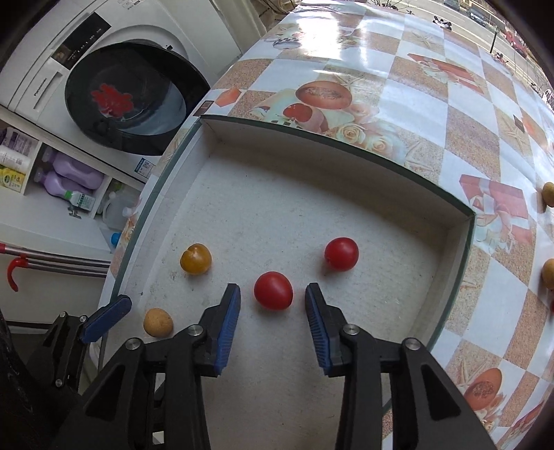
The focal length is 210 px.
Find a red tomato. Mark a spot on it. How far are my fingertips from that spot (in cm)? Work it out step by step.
Where the fingertips would meet: pixel (273, 294), depth: about 12.9 cm
Red tomato: pixel (272, 288), depth: about 11.3 cm
Ahead = object depth - fingertip depth = 11.3 - 12.9 = -1.6 cm
Right of the fingertips: about -0.1 cm
Down from the fingertips: about -0.8 cm
Total distance = sqrt(ahead^2 + right^2 + down^2) = sqrt((-1.6)^2 + (-0.1)^2 + (-0.8)^2) = 1.8 cm
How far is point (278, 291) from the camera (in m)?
0.113
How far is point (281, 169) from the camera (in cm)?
15.1
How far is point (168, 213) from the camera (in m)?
0.168
